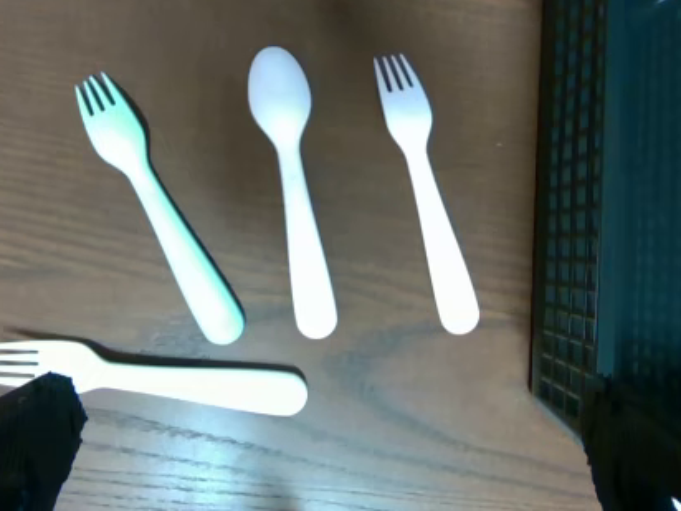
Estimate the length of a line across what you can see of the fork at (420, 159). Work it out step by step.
Real size ≈ 15.9 cm
Edges: (392, 56), (467, 331)
Size in pixels = √((467 - 392)² + (331 - 56)²) = 285 px
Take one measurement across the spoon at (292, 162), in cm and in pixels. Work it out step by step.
Real size ≈ 16.0 cm
Edges: (269, 47), (326, 334)
Size in pixels = √((326 - 269)² + (334 - 47)²) = 293 px
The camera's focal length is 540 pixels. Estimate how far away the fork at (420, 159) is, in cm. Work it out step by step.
Distance = focal length × real size / size in pixels = 540 × 15.9 / 285 = 30.1 cm
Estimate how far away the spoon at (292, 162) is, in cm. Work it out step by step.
Distance = focal length × real size / size in pixels = 540 × 16.0 / 293 = 29.5 cm
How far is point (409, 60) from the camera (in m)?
0.305
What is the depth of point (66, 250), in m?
0.280
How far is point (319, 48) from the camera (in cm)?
30.1
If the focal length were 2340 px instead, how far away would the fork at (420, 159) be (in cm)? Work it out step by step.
Distance = focal length × real size / size in pixels = 2340 × 15.9 / 285 = 130.5 cm
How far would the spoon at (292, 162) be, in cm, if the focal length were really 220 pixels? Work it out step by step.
Distance = focal length × real size / size in pixels = 220 × 16.0 / 293 = 12.0 cm
